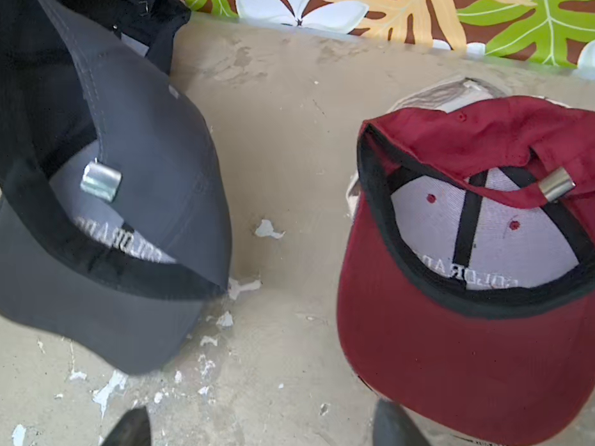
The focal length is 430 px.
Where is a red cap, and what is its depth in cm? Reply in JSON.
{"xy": [519, 204], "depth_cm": 32.8}
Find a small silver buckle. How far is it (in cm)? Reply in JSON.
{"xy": [102, 180], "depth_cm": 26.5}
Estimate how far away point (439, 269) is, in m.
0.35
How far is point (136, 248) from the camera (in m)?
0.33
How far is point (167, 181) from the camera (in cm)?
28.2
